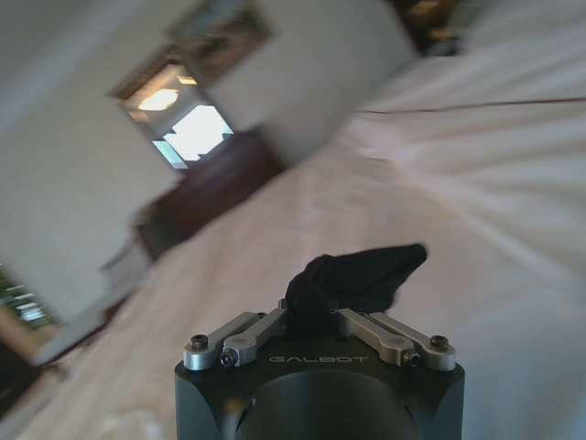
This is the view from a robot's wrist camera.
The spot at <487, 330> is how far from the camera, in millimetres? 332
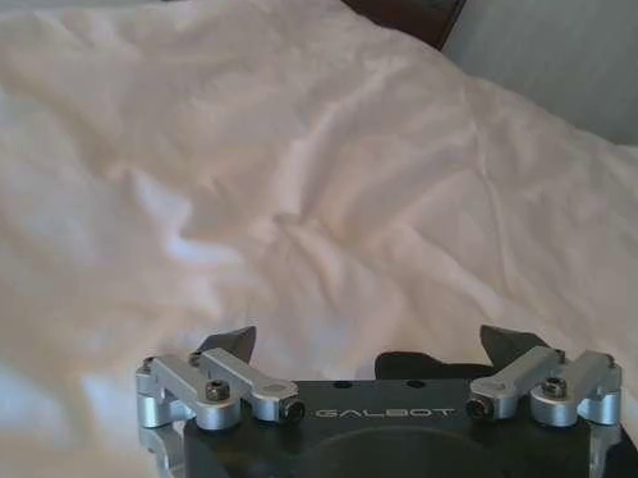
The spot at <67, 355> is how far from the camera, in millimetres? 213
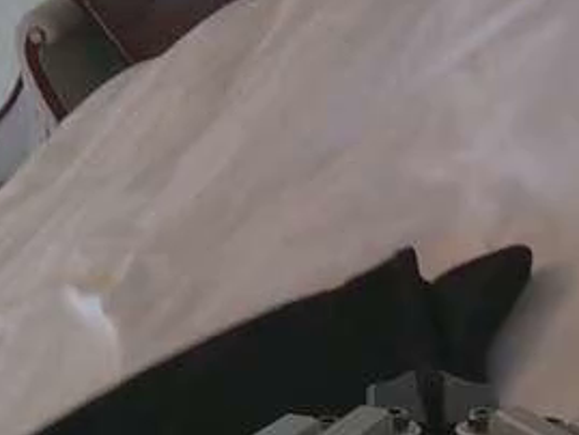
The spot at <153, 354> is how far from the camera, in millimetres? 457
